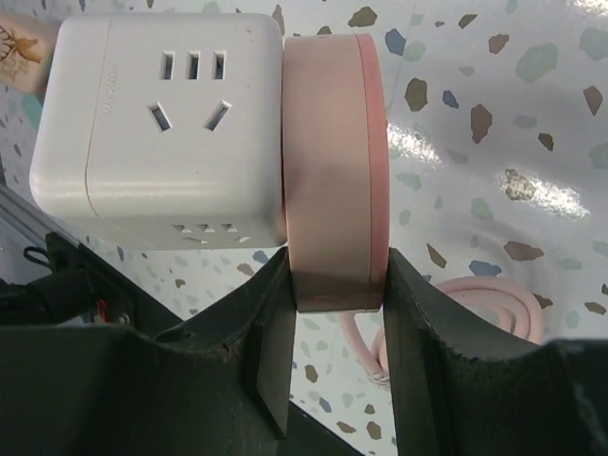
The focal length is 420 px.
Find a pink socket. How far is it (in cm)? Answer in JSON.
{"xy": [334, 142], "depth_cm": 11.1}
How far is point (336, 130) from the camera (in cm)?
11.1
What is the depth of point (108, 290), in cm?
52.2
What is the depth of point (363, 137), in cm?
11.2
